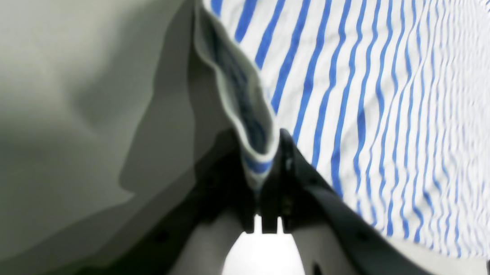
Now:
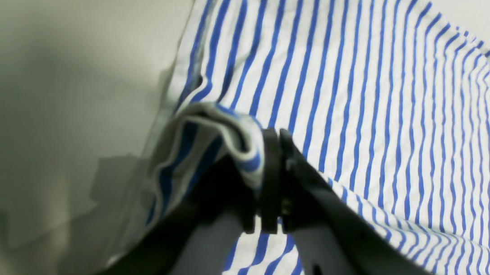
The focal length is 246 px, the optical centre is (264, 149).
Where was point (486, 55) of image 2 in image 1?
out of view
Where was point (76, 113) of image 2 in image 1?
out of view
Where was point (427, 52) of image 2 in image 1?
out of view
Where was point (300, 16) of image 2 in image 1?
out of view
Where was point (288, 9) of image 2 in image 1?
out of view
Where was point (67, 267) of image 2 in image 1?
out of view
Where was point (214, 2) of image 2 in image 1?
out of view
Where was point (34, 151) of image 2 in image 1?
out of view
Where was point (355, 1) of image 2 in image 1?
out of view
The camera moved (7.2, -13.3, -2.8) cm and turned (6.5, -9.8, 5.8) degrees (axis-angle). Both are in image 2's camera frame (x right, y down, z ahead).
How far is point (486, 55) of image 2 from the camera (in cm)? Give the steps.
Match in image 1: out of view, so can't triangulate
Depth by eye ≈ 34.9 cm
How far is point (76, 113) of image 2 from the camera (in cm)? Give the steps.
Match in image 1: out of view, so can't triangulate
Depth by eye ≈ 14.6 cm
